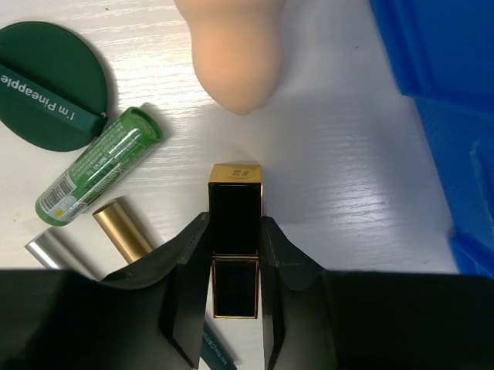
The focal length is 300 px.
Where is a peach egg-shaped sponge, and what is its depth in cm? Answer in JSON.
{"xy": [237, 55], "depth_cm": 9.8}
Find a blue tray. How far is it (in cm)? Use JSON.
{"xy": [438, 40], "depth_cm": 9.0}
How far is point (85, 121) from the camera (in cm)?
12.6
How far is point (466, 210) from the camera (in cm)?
12.6
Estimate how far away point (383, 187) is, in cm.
14.7
